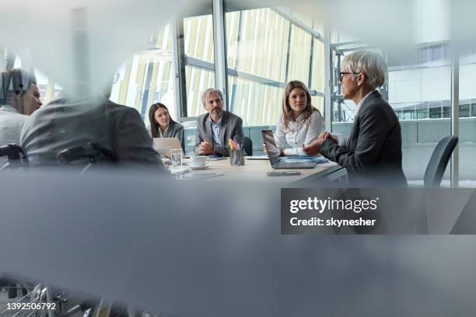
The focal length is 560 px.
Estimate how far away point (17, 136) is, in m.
2.66
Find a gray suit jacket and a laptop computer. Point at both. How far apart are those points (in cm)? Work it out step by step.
Gray suit jacket: pixel (85, 130), depth ≈ 247.4 cm
Laptop computer: pixel (277, 153), depth ≈ 340.7 cm
Offset across the image ≈ 91.8 cm
Depth offset = 340.7 − 247.4 = 93.3 cm
Distance = √(offset across the image² + depth offset²) = √(91.8² + 93.3²) = 130.9 cm
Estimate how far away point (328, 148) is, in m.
2.90
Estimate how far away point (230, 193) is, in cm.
236.6
